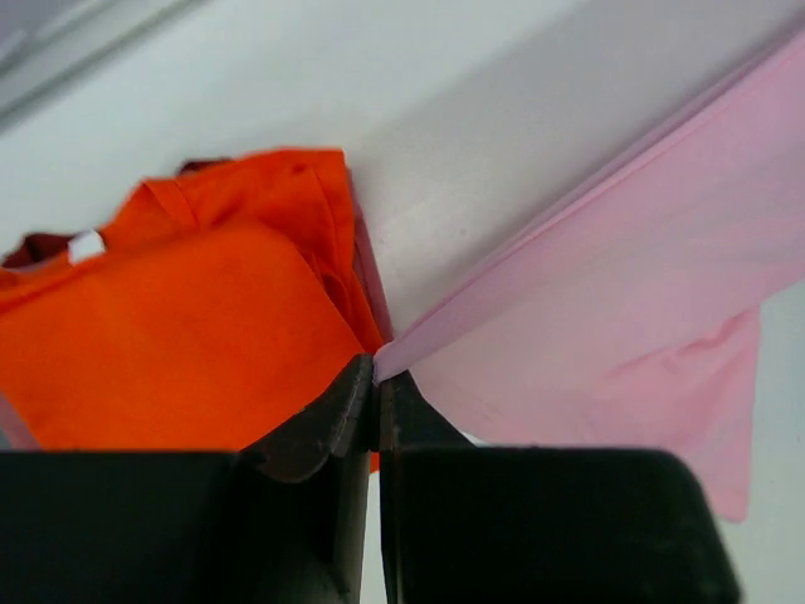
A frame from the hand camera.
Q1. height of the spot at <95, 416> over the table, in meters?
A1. 0.076 metres

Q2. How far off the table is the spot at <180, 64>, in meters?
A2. 0.000 metres

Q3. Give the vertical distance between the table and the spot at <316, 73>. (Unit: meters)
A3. 0.000 metres

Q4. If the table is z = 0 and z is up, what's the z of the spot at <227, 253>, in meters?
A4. 0.102 metres

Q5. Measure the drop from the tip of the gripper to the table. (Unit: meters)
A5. 0.222 metres

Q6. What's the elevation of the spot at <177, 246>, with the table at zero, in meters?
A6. 0.093 metres

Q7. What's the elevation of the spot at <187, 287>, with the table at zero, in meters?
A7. 0.096 metres

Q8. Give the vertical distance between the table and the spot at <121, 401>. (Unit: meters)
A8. 0.080 metres

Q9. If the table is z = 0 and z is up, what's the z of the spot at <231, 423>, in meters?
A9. 0.085 metres

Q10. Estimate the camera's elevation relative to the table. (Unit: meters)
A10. 0.369 metres

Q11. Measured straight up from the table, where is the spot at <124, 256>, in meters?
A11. 0.082 metres

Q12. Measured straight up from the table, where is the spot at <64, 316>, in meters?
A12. 0.083 metres

